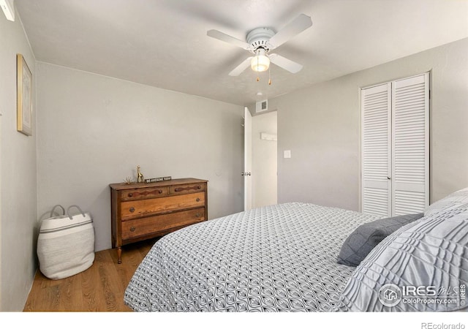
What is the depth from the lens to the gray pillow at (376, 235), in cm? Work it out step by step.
Opposite edges: (348, 266), (419, 213)
True size parallel to the image plane ≈ 38.5 cm
Size in pixels = √((419 - 348)² + (266 - 213)²) = 89 px
Focal length ≈ 200 px
Distance = focal length × true size / size in pixels = 200 × 38.5 / 89 = 86.5 cm
